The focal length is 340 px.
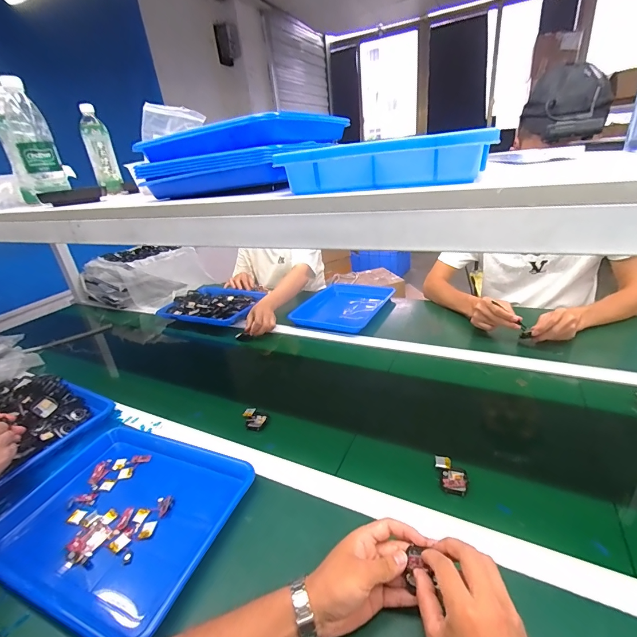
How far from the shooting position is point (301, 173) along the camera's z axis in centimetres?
36.7

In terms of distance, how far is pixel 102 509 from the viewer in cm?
51.6

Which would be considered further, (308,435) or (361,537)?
(308,435)

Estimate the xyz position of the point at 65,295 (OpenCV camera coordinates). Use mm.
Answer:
(-1372, -122, 1862)

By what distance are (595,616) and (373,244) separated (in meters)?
0.43

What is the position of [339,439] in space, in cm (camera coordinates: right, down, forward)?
(3.7, 21.3, 60.4)

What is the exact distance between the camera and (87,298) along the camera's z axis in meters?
1.34

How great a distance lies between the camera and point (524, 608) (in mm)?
360

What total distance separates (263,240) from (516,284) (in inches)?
34.98

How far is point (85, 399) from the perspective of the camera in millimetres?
745

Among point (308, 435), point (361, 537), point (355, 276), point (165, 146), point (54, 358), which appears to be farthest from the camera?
point (355, 276)

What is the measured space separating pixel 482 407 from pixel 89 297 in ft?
4.92

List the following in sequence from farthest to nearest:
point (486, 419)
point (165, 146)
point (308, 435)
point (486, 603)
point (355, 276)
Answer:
point (355, 276) → point (486, 419) → point (308, 435) → point (165, 146) → point (486, 603)

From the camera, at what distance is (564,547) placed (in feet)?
1.35

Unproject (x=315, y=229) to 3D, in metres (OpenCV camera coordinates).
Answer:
(-0.003, -0.096, 0.371)

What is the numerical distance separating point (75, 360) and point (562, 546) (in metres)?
1.19

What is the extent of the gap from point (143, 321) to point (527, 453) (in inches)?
55.24

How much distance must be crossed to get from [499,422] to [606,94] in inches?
35.21

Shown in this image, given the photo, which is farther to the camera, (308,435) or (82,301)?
(82,301)

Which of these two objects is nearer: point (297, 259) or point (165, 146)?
point (165, 146)

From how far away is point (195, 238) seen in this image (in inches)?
17.46

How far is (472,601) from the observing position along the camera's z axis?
286 mm

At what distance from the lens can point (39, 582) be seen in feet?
1.41
